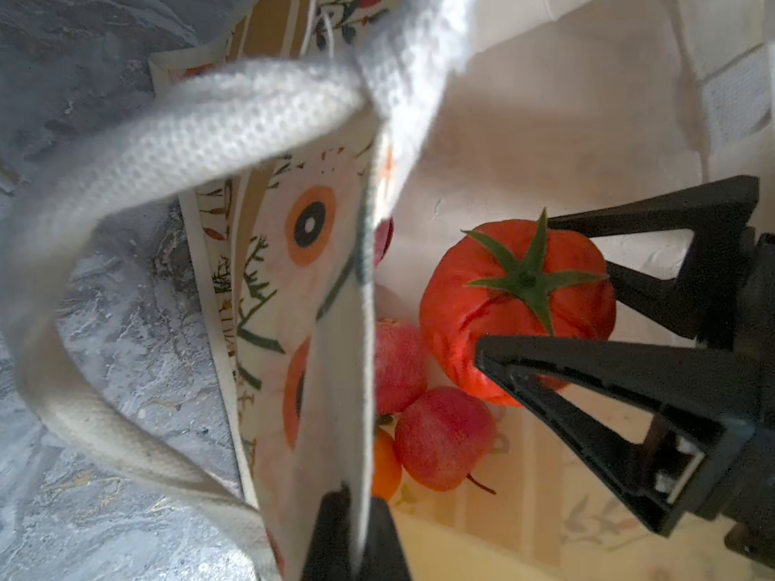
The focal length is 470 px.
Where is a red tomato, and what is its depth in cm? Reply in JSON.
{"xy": [520, 279], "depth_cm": 18.5}
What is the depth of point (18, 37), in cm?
27.1
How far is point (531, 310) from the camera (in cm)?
18.0
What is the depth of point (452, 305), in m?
0.197
